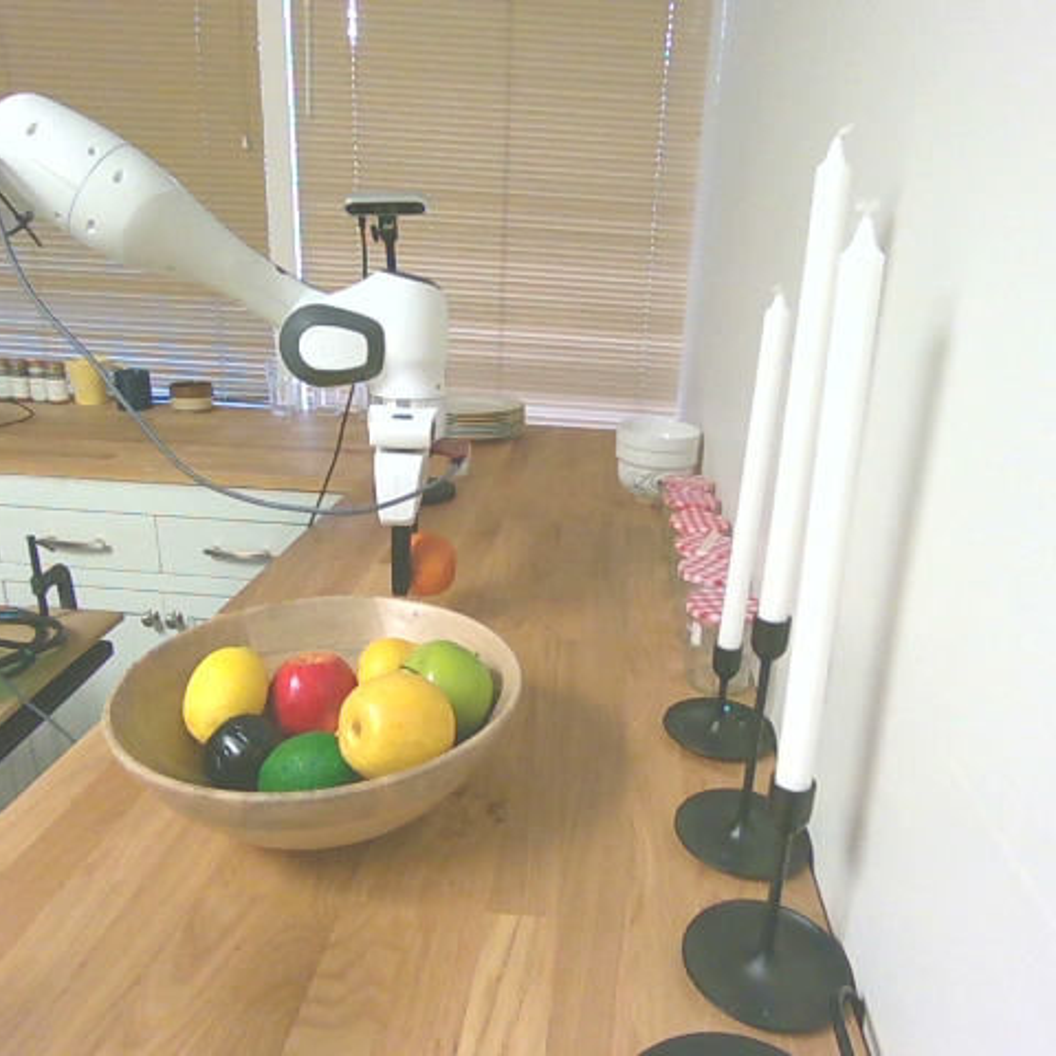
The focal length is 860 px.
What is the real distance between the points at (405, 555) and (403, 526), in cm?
3.6
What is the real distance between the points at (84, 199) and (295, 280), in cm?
22.9
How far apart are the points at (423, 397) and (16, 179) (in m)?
0.43
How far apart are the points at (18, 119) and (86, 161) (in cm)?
6.7
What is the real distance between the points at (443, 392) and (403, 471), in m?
0.11
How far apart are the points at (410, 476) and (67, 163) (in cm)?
42.8
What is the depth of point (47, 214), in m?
0.83
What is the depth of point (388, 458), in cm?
87.9
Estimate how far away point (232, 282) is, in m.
0.95
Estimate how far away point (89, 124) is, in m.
0.82
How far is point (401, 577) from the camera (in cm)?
96.9
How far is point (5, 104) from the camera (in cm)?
79.1
